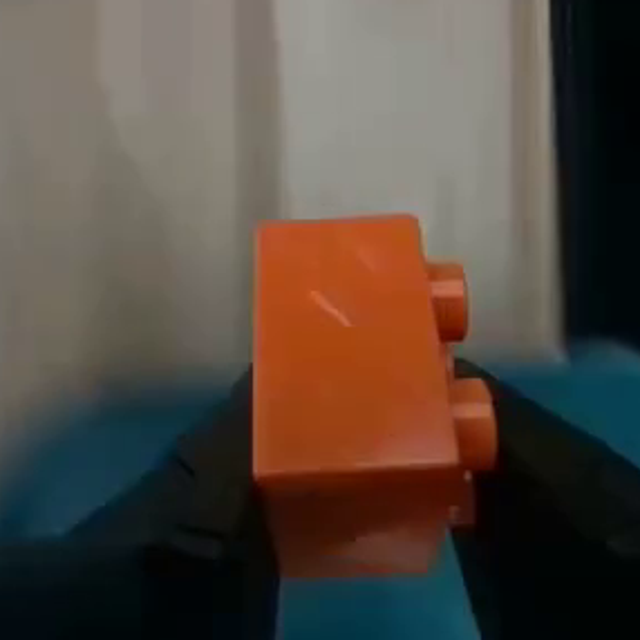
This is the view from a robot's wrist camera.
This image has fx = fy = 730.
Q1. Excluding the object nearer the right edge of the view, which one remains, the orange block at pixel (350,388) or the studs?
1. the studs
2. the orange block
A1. 2

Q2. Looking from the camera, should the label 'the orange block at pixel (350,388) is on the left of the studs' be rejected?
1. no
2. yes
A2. 1

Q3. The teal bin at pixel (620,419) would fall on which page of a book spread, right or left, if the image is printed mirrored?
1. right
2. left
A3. 2

